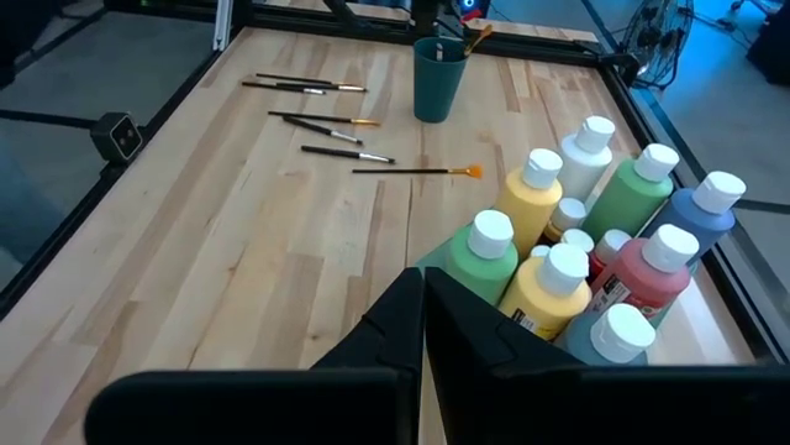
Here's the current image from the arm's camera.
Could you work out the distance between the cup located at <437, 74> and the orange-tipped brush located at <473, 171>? 5.7in
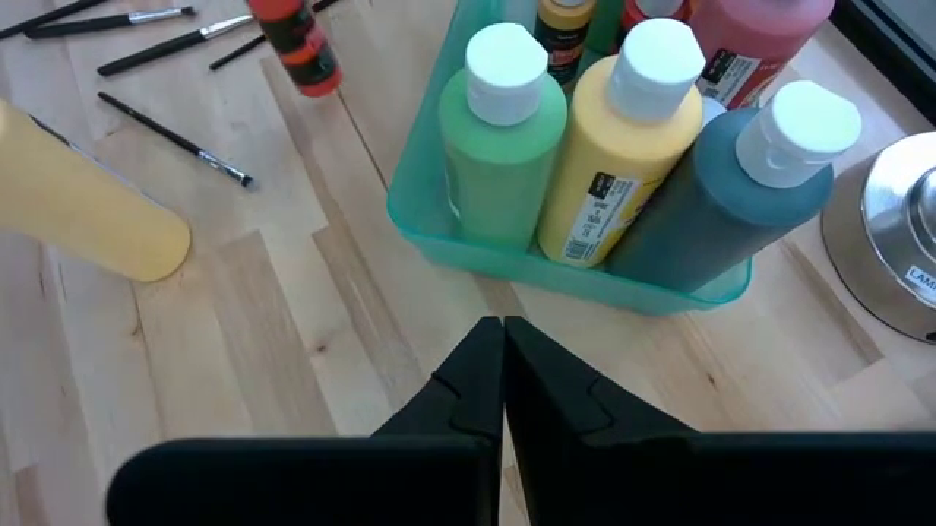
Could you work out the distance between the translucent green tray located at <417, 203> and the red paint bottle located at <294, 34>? 4.8in
